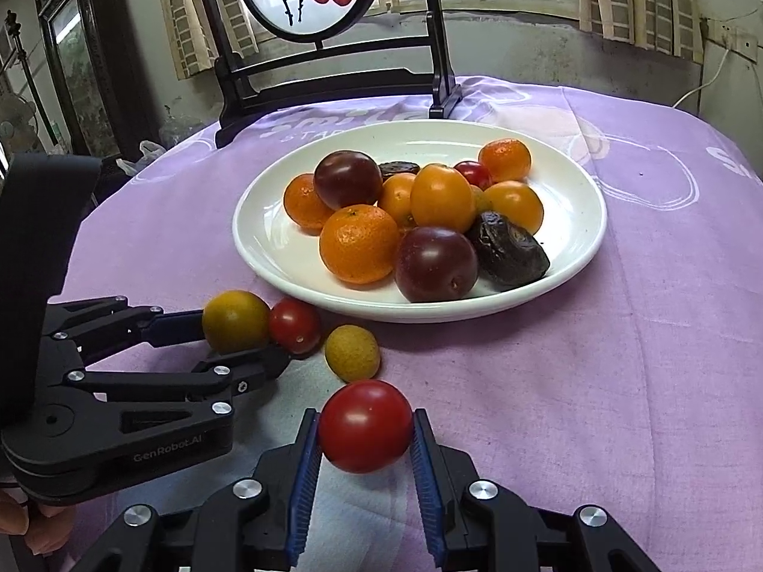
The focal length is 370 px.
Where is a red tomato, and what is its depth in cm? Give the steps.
Pixel: (365, 428)
Edge pixels: (318, 426), (412, 426)
Size in pixels = 412 - 318 = 94 px
Real size ≈ 2.8 cm
Distance from the camera = focal length × real size / size in pixels = 370 × 2.8 / 94 = 11.0 cm
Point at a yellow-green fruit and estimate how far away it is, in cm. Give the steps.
Pixel: (352, 352)
Edge pixels: (325, 358), (378, 347)
Size in pixels = √((378 - 325)² + (358 - 347)²) = 54 px
Real size ≈ 2.4 cm
Distance from the camera = focal length × real size / size in pixels = 370 × 2.4 / 54 = 16.4 cm
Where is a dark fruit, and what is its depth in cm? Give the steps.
Pixel: (436, 268)
Edge pixels: (395, 264), (477, 264)
Size in pixels = 477 - 395 = 82 px
Real size ≈ 3.6 cm
Distance from the camera = focal length × real size / size in pixels = 370 × 3.6 / 82 = 16.2 cm
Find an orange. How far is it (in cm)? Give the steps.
Pixel: (359, 238)
Edge pixels: (350, 283), (366, 205)
Size in pixels = √((366 - 350)² + (283 - 205)²) = 80 px
Real size ≈ 4.3 cm
Distance from the camera = focal length × real size / size in pixels = 370 × 4.3 / 80 = 19.9 cm
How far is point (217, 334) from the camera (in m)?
0.180
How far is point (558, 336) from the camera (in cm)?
17.0
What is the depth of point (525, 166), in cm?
24.5
